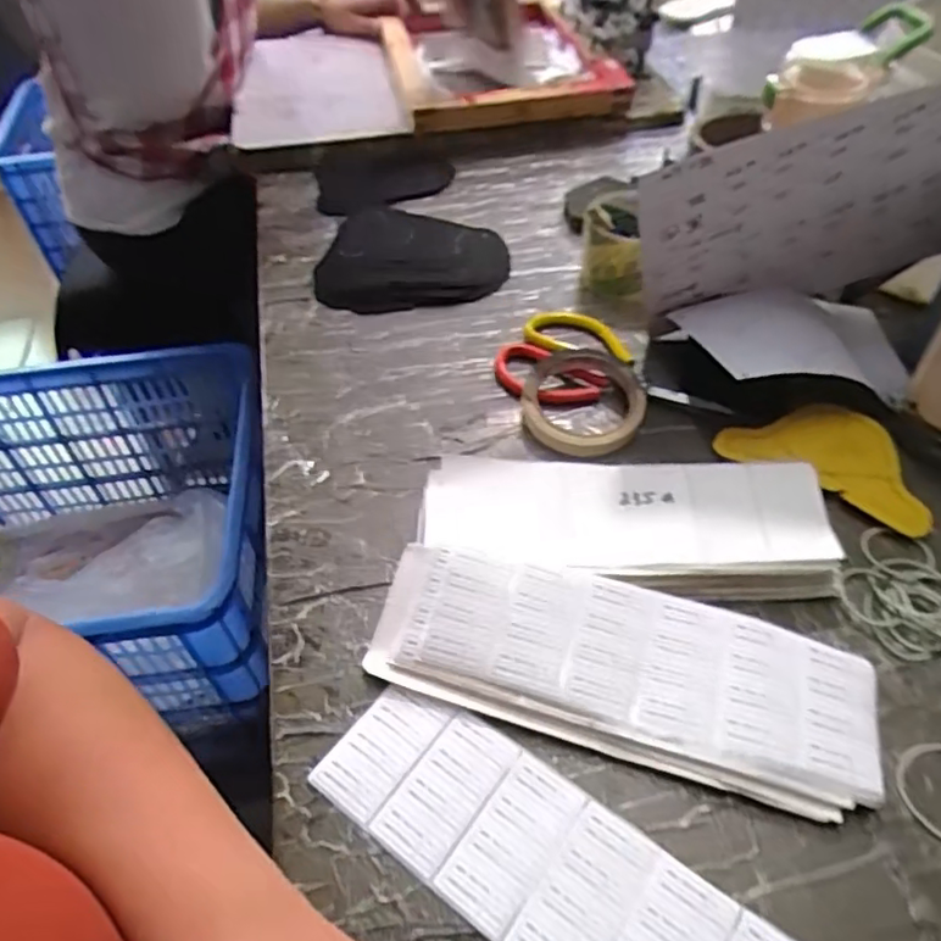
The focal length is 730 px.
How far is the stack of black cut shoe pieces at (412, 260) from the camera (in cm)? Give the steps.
Edge pixels: (314, 268), (510, 268)
True size: about 19.6 cm
Apparent size = 510 - 314 = 196 px
Depth = focal length * true size / apparent size = 730 * 19.6 / 196 = 73.0 cm
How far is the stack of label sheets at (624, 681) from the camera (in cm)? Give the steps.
Edge pixels: (387, 594), (881, 751)
True size: about 30.1 cm
Apparent size = sqrt((881 - 387)^2 + (751 - 594)^2) = 518 px
Depth = focal length * true size / apparent size = 730 * 30.1 / 518 = 42.4 cm
